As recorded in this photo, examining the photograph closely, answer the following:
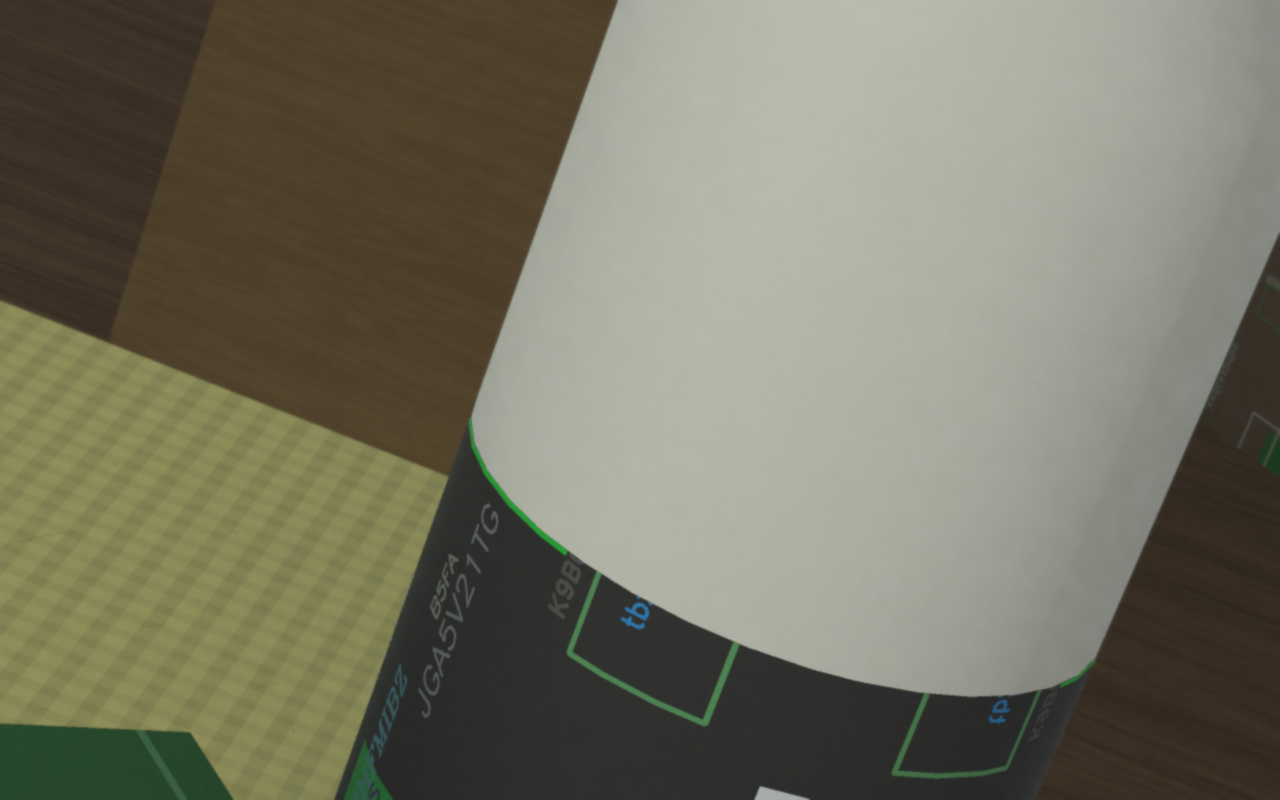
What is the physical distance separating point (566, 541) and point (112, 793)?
0.090 m

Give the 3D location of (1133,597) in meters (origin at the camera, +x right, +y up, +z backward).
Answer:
(0.371, -0.148, -2.966)

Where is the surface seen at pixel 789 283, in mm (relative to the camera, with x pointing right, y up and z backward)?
(18, 14, -463)

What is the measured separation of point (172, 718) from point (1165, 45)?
33.8 centimetres

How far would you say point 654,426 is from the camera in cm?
47.6

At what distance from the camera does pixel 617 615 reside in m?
0.483

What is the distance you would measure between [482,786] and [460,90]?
5.227ft

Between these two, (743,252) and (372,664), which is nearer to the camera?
(743,252)

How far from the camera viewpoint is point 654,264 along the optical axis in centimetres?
47.3

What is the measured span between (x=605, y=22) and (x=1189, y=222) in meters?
1.597

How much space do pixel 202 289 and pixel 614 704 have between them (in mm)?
1672

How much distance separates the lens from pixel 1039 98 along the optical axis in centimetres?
45.1

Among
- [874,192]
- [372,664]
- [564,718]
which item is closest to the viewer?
[874,192]

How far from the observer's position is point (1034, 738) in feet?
1.646

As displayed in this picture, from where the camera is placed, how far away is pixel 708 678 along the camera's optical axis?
1.576ft

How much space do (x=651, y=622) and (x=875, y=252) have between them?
0.056 m

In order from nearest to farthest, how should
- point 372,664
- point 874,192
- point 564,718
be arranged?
point 874,192
point 564,718
point 372,664

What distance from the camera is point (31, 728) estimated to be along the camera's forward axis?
54.7 cm

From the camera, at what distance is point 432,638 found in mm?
507

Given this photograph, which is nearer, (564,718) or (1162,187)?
(1162,187)

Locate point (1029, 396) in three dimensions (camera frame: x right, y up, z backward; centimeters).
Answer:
(4.6, 0.0, -46.7)

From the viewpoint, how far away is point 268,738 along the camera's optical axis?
74.7 centimetres
